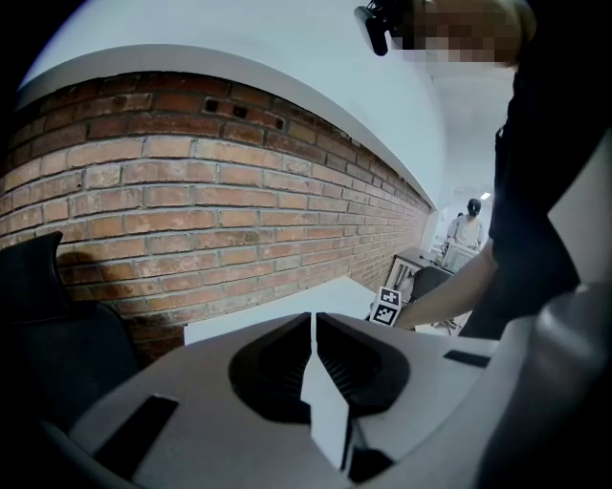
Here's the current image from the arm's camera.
1. Please compare the surface at (183, 222) and the surface at (403, 250) and say which is nearer to the camera.
The surface at (183, 222).
2. For this image, determine the depth of the surface at (380, 230). No need to be exact. Don't use digits.
Ninety-eight centimetres.
3. how far between the surface at (352, 127) and the surface at (183, 222)
No need to be exact. Don't use digits.
Fifty-nine centimetres.
4. Is the camera more than 100 centimetres away from the surface at (331, 242)? Yes or no?
No.
5. Give an estimate of the distance between the surface at (403, 250) and the surface at (207, 141). No need to be exact. Don't use digits.
One hundred ninety-nine centimetres.
6. How much distance separates the camera from the surface at (207, 141)? No need to be exact. Don't use digits.
Twenty-seven centimetres.
7. What's the z-distance of the surface at (352, 127) from the camera? No need to be exact. Don't use digits.
Forty centimetres.
